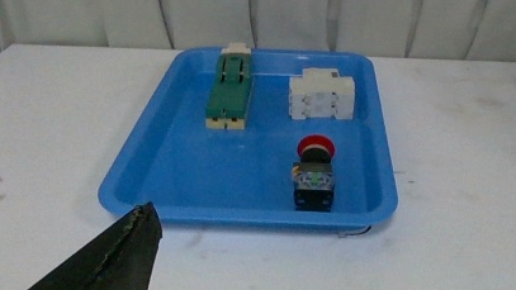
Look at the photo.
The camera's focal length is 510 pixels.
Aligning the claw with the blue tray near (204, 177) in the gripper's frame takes 114 millimetres left and 249 millimetres down.
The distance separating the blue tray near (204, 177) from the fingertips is 425 millimetres.
